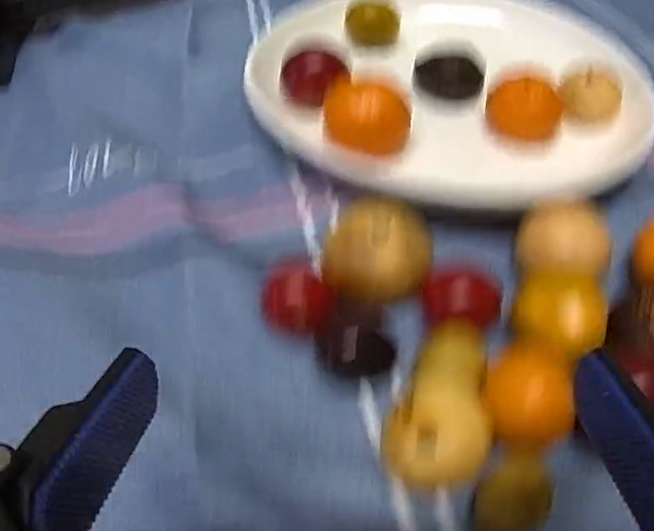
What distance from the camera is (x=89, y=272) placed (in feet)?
0.771

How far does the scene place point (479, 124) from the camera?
0.292 meters

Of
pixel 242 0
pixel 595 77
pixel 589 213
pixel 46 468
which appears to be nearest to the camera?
pixel 46 468

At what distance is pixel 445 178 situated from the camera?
26.2cm

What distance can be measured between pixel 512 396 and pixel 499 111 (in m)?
0.168

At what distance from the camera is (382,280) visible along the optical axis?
0.204 metres

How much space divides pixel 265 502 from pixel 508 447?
85mm

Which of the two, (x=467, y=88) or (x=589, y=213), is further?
(x=467, y=88)

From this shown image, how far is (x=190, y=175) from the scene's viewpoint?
0.280 metres

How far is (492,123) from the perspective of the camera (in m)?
0.272

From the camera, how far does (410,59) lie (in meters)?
0.345

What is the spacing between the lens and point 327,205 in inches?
10.12

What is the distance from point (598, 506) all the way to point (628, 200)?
16.7 centimetres

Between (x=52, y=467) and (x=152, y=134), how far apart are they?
26.7 cm

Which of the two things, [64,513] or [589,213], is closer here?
[64,513]

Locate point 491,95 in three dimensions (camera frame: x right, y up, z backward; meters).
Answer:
(0.092, 0.094, -0.270)

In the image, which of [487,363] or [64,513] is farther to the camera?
[487,363]

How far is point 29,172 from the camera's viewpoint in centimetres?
28.9

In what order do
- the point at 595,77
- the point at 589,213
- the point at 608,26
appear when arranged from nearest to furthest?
the point at 589,213, the point at 595,77, the point at 608,26

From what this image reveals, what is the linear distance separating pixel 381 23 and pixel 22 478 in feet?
1.127

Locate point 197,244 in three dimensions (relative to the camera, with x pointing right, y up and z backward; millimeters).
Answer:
(-61, 9, -239)

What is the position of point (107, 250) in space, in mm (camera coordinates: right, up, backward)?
(-110, 5, -245)

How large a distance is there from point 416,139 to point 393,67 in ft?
0.277
